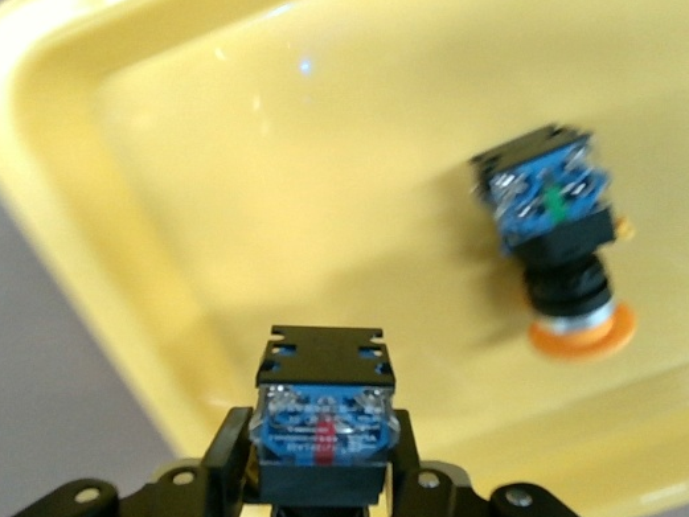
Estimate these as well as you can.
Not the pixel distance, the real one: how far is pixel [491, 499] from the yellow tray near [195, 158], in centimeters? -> Just about 13.9 centimetres.
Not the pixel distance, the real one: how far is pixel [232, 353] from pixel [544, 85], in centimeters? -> Just about 15.6 centimetres.
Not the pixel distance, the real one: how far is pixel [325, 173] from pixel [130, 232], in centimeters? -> Just about 7.1 centimetres.
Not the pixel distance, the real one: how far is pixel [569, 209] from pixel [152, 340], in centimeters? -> Just about 14.6 centimetres.
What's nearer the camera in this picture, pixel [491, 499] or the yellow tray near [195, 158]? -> Pixel [491, 499] is closer.
